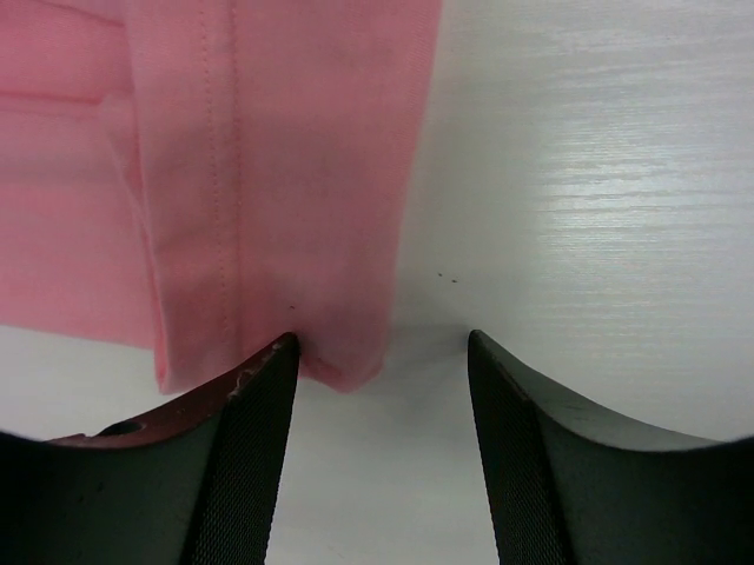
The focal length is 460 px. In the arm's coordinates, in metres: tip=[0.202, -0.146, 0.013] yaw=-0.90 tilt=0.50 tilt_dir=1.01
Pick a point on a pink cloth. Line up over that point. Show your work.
Pink cloth: at (205, 153)
Going straight down, the gripper lands at: (380, 337)
Offset right in the picture ≈ -0.043 m
Offset up in the picture ≈ 0.060 m
Picture right, in the arm's axes = (cos(yaw), sin(yaw)) = (cos(-0.90), sin(-0.90)) = (0.622, -0.783)
Picture up, in the arm's axes = (-sin(yaw), cos(yaw)) = (0.783, 0.622)
Move = offset right * picture right + offset up * picture up = -0.043 * (0.622, -0.783) + 0.060 * (0.783, 0.622) = (0.020, 0.071) m
Goal = tip + move = (0.202, -0.146) + (0.020, 0.071) = (0.222, -0.075) m
Distance to move = sqrt(0.020^2 + 0.071^2) = 0.074 m
Lined up before moving (within 0.02 m)? 0.074 >= 0.02, so no
